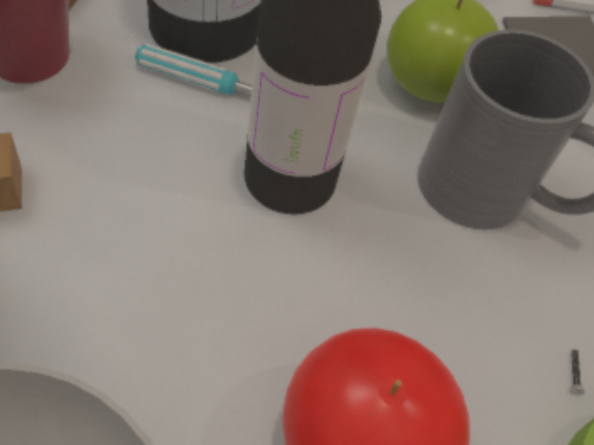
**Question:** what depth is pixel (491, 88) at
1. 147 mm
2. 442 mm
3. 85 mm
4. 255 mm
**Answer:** 2. 442 mm

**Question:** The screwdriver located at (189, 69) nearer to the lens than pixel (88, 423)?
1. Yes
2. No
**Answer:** 2. No

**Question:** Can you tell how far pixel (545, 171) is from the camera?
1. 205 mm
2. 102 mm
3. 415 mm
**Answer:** 3. 415 mm

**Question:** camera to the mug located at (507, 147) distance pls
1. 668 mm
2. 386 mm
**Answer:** 2. 386 mm

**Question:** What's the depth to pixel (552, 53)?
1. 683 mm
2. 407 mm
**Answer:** 2. 407 mm

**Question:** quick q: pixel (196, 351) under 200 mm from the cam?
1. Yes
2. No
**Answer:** 2. No

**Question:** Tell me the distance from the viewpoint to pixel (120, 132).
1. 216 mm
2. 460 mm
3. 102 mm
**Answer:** 2. 460 mm

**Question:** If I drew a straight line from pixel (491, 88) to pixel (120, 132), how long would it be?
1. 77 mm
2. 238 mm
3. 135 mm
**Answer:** 2. 238 mm

